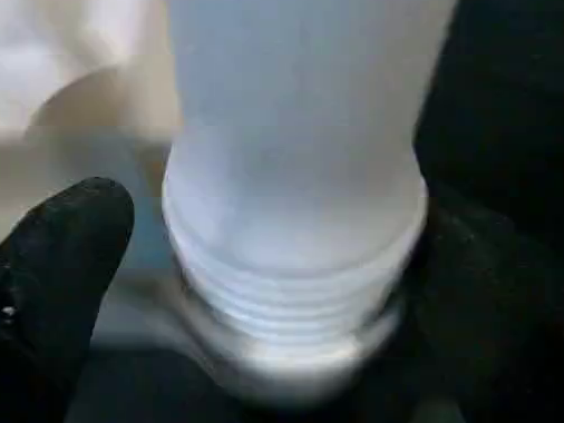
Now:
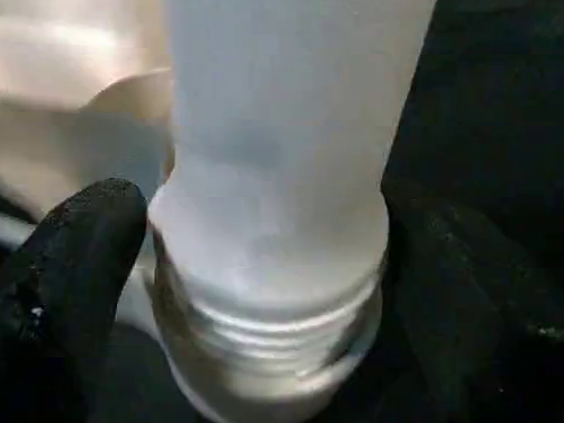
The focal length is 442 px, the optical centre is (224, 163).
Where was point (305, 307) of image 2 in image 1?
moved
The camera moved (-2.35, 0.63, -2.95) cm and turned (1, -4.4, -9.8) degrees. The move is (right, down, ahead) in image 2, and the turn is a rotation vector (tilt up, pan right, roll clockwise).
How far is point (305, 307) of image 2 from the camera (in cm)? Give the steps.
Same point in image 1: it moved, so can't triangulate
Depth by eye ≈ 7.7 cm
